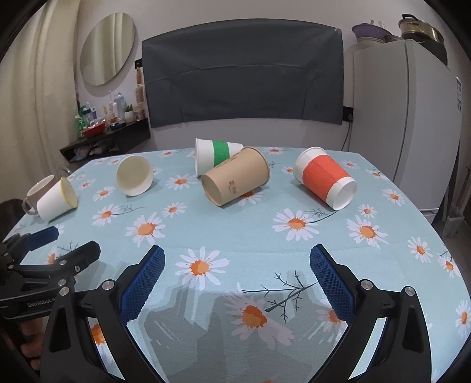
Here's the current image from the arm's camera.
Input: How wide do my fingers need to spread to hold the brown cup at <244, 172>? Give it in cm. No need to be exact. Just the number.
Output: 5
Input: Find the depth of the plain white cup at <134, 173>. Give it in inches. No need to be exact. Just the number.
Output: 12
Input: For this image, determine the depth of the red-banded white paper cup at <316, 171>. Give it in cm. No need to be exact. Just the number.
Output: 24
